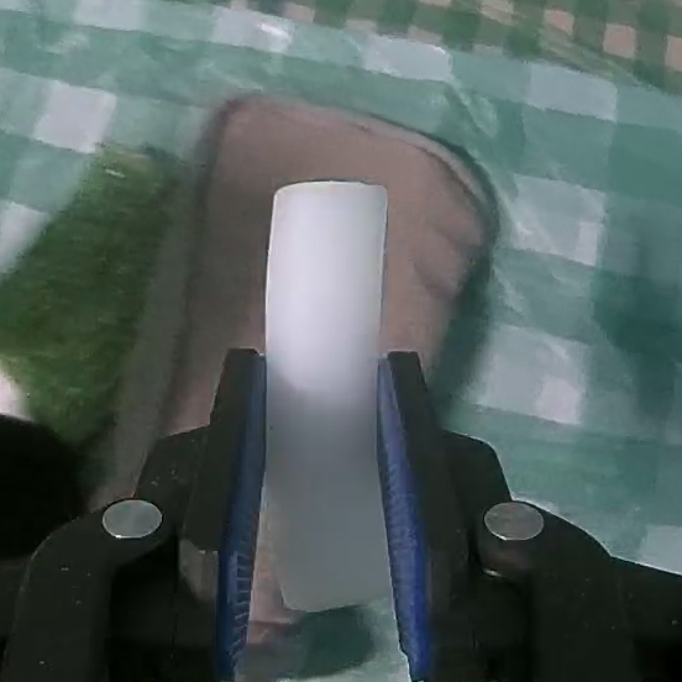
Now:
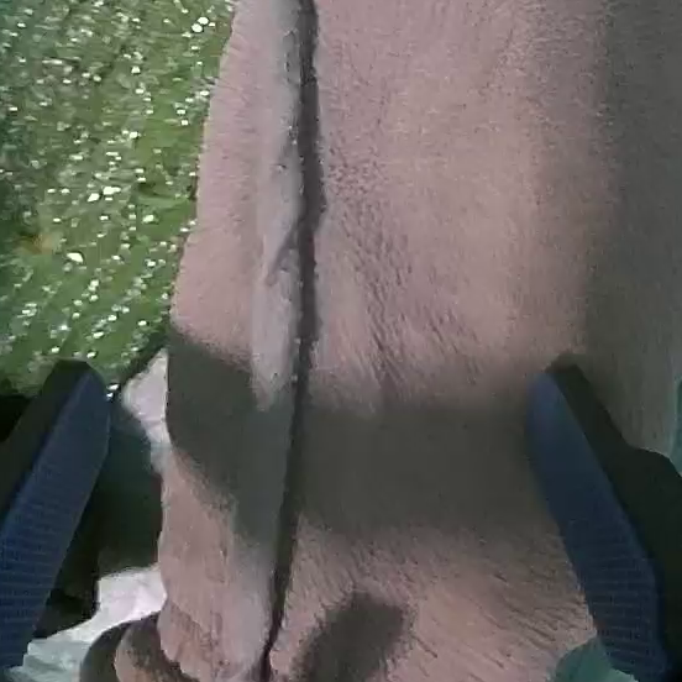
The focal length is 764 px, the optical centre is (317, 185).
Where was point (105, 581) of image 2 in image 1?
hidden
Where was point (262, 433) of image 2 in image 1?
[153, 430]
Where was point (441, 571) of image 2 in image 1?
hidden
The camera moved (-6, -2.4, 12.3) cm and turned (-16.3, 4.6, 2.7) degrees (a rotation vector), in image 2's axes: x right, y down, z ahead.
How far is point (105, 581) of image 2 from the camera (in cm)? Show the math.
Same point in image 1: hidden, so can't triangulate
Estimated depth ≈ 15.8 cm
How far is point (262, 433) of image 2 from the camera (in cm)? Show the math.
Same point in image 1: (153, 430)
Lens distortion: too large to triangulate
Estimated depth ≈ 11.3 cm
